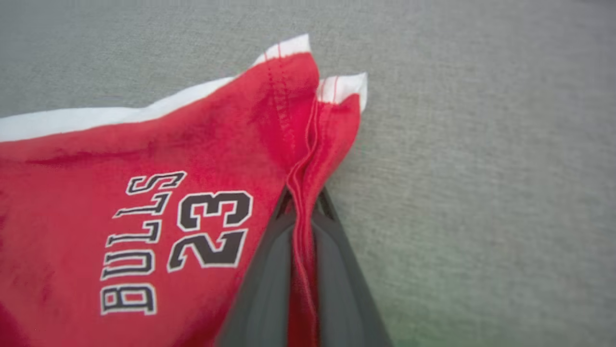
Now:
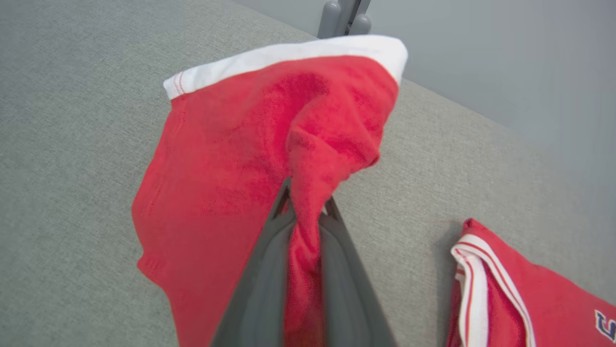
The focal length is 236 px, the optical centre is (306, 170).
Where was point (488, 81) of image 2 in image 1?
out of view
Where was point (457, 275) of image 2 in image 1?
out of view
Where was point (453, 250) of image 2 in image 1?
out of view
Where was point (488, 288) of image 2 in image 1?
out of view
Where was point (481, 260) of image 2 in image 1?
out of view
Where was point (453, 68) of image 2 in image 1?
out of view
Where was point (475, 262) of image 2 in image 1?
out of view
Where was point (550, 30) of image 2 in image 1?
out of view
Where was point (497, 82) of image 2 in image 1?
out of view
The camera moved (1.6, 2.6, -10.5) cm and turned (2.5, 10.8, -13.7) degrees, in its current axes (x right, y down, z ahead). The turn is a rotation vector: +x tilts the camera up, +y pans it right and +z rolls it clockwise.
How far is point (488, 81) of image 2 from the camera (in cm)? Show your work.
In image 1: out of view, so can't triangulate
Depth ≈ 48.2 cm
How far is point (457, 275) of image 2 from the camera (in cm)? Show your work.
In image 1: out of view, so can't triangulate
Depth ≈ 17.9 cm
